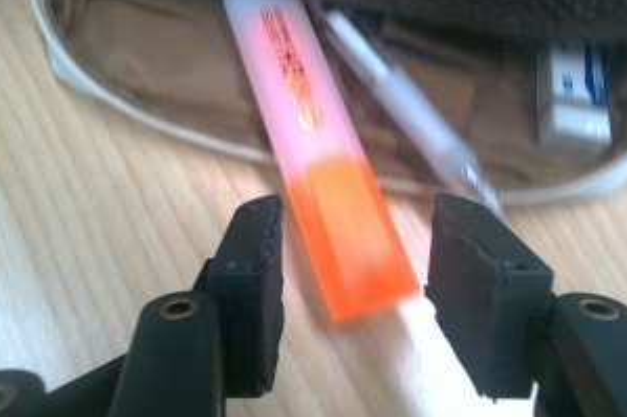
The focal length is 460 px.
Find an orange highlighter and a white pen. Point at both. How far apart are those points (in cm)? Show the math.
Orange highlighter: at (336, 204), depth ≈ 12.6 cm
White pen: at (407, 99), depth ≈ 14.0 cm
Offset across the image ≈ 3.9 cm
Depth offset = 14.0 − 12.6 = 1.4 cm
Distance = √(offset across the image² + depth offset²) = √(3.9² + 1.4²) = 4.1 cm
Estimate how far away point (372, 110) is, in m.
0.152
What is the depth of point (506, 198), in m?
0.146
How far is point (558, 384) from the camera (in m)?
0.067
